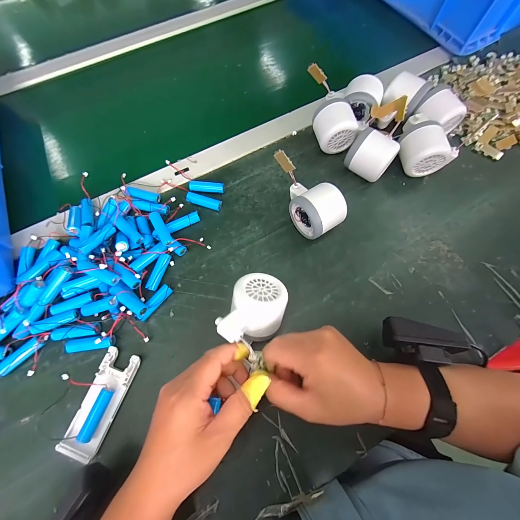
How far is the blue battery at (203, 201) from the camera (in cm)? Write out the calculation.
Edge pixels: (186, 195), (221, 206)
Physical size ≈ 5.4 cm
Size in pixels = √((221 - 186)² + (206 - 195)²) = 37 px
Focal length ≈ 250 px
Distance from the camera = focal length × physical size / size in pixels = 250 × 5.4 / 37 = 36.5 cm
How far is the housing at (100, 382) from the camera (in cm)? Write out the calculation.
Edge pixels: (132, 355), (75, 460)
Physical size ≈ 13.2 cm
Size in pixels = √((132 - 75)² + (460 - 355)²) = 119 px
Distance from the camera = focal length × physical size / size in pixels = 250 × 13.2 / 119 = 27.7 cm
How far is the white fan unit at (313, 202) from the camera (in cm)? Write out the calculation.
Edge pixels: (279, 150), (330, 229)
Physical size ≈ 12.8 cm
Size in pixels = √((330 - 279)² + (229 - 150)²) = 94 px
Distance from the camera = focal length × physical size / size in pixels = 250 × 12.8 / 94 = 34.0 cm
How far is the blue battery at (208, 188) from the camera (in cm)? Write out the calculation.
Edge pixels: (188, 185), (224, 188)
Physical size ≈ 5.3 cm
Size in pixels = √((224 - 188)² + (188 - 185)²) = 36 px
Distance from the camera = focal length × physical size / size in pixels = 250 × 5.3 / 36 = 36.8 cm
